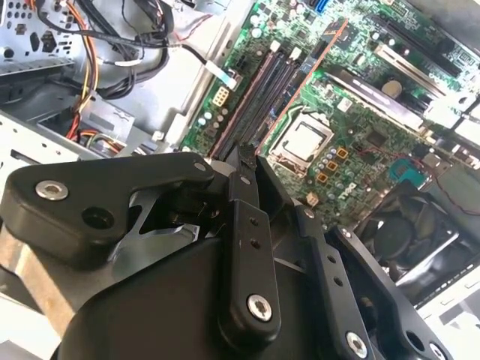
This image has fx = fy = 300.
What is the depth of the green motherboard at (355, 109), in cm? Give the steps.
Actual span ≈ 23.4 cm
Edges: (234, 45), (427, 147)
Span in the image = √((427 - 234)² + (147 - 45)²) = 218 px
Depth = focal length · actual span / span in the image = 300 · 23.4 / 218 = 32.2 cm
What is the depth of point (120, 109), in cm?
29.4
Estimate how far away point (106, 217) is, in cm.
7.1
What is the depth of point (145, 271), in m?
0.067
